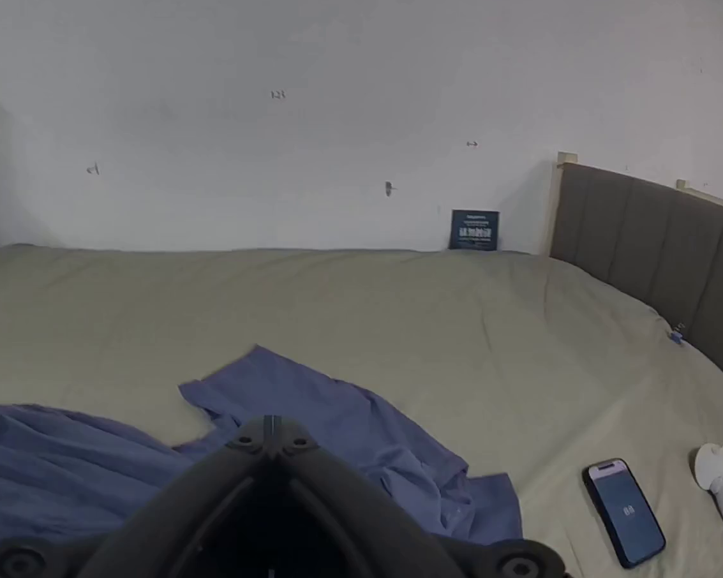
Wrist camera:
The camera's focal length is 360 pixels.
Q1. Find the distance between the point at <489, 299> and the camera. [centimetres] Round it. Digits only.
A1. 80

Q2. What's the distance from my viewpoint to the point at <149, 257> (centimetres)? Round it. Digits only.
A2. 91

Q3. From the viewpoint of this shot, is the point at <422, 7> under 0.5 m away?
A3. No.

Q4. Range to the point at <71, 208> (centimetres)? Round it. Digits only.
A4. 96

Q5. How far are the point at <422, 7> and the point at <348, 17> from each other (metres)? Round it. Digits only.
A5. 0.24

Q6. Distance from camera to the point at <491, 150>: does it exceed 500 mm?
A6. Yes.

